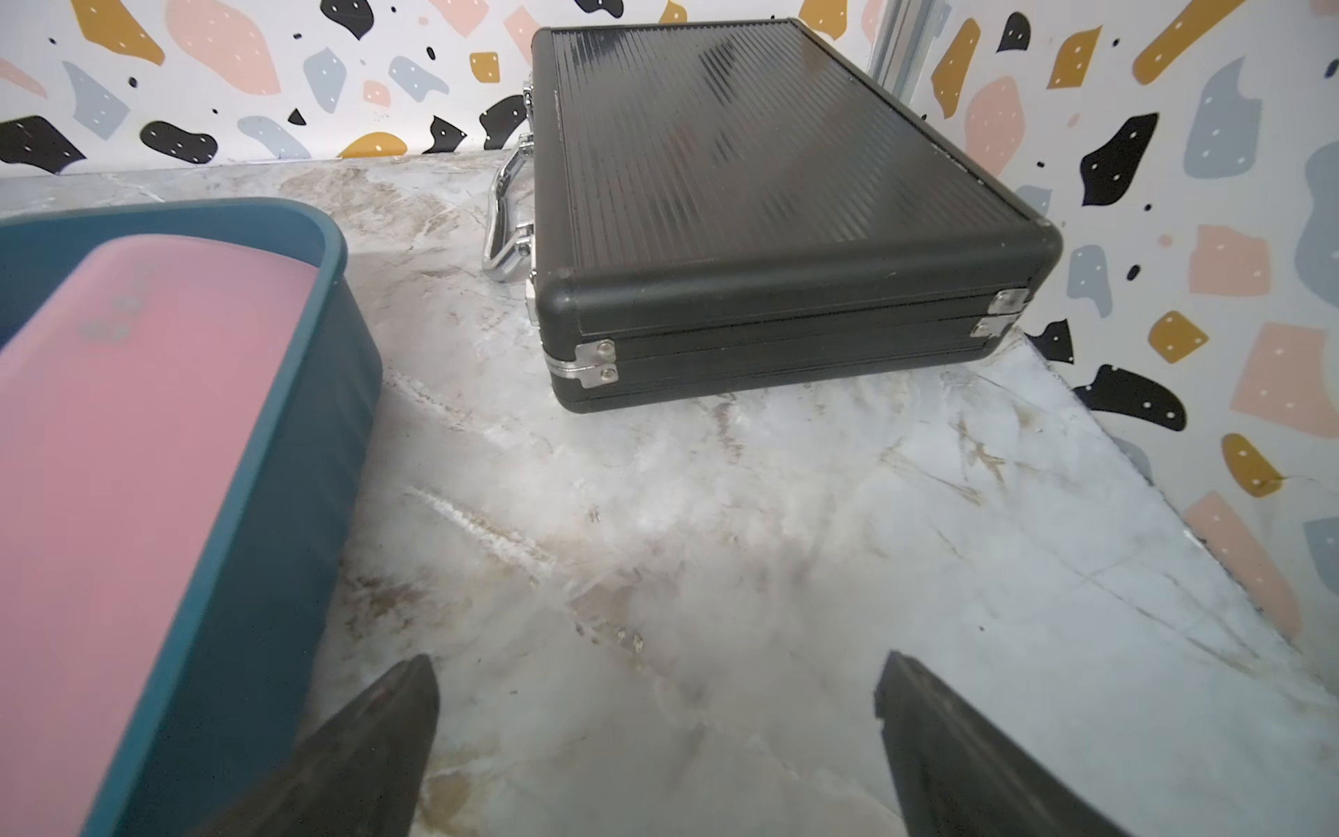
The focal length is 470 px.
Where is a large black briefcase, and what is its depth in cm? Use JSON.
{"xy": [764, 236], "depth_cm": 17.7}
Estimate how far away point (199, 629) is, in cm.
9.1
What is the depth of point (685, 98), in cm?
25.5
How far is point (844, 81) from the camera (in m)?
0.273
